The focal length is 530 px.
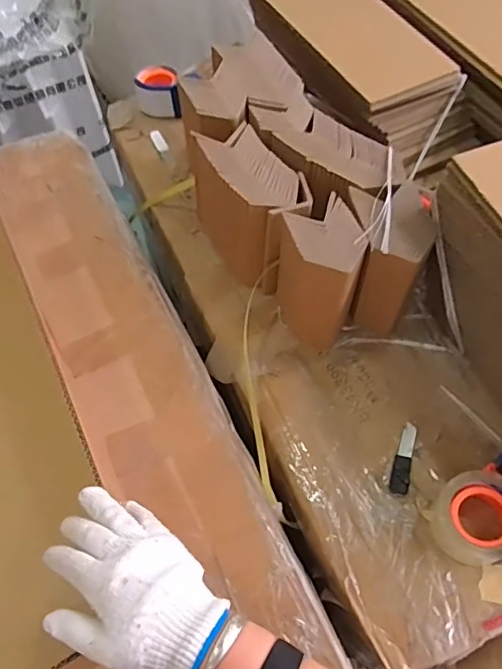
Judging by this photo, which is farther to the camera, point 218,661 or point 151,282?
point 151,282

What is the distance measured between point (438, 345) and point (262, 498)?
0.35m

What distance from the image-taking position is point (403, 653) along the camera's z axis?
0.58 meters

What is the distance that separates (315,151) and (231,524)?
522 millimetres

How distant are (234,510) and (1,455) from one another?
1.118 ft

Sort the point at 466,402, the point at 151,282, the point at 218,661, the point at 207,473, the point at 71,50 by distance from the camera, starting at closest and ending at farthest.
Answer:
1. the point at 218,661
2. the point at 207,473
3. the point at 466,402
4. the point at 151,282
5. the point at 71,50

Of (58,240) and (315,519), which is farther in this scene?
(58,240)

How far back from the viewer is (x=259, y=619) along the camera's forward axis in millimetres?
548

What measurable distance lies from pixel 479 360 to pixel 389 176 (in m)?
0.28

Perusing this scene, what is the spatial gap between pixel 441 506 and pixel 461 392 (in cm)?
18.3

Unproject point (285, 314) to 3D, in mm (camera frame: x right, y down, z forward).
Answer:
(52, -27, 817)

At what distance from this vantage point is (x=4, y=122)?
1738 mm

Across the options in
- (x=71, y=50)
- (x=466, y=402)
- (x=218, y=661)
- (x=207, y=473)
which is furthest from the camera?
(x=71, y=50)

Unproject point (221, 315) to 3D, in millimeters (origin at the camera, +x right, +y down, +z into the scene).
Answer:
(-46, -27, 843)

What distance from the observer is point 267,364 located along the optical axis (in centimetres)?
77.7

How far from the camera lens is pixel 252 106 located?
844mm

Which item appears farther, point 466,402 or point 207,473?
point 466,402

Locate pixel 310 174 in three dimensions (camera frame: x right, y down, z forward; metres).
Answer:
(0.080, -0.212, 0.758)

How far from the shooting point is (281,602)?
0.56m

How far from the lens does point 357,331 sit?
0.81 metres

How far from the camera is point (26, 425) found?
729 mm

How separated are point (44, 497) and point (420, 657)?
1.717ft

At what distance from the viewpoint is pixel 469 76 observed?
37.37 inches
